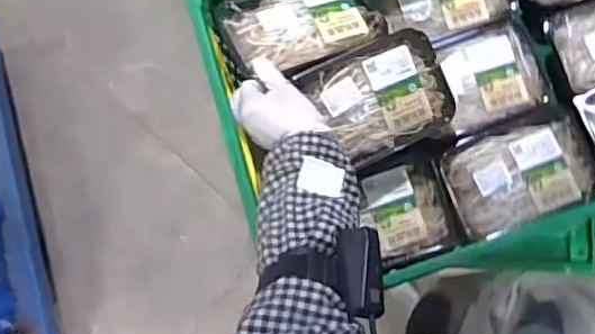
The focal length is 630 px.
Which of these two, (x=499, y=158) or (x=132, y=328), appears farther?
(x=132, y=328)

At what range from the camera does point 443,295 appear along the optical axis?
161.0cm

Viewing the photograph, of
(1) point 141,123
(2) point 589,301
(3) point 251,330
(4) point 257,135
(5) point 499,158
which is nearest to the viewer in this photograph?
(3) point 251,330

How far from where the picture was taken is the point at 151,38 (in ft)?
5.899

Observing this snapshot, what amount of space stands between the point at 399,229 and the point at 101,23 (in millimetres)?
1360

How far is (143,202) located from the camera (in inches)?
67.59

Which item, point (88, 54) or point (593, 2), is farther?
point (88, 54)

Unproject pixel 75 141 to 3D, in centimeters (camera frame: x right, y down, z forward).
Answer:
(-59.2, -7.8, 180.5)

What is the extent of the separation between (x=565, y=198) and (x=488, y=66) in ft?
0.623

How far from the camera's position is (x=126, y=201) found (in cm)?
172.7

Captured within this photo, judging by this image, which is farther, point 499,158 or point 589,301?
point 589,301

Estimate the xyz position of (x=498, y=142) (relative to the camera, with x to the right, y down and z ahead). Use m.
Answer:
(0.256, -0.031, 0.765)

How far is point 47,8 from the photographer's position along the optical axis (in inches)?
73.93

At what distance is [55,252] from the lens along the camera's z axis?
5.766ft

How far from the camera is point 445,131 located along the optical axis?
781 millimetres

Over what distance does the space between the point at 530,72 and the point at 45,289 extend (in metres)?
1.307

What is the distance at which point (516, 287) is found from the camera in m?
1.606

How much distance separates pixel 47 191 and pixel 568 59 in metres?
1.457

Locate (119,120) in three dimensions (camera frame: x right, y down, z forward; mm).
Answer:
(-474, -132, 1782)

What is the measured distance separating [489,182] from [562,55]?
19.8 cm

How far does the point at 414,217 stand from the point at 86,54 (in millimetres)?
1351

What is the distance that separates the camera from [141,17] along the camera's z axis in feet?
5.946

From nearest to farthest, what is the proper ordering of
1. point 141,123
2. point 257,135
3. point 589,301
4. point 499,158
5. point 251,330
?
point 251,330
point 257,135
point 499,158
point 589,301
point 141,123
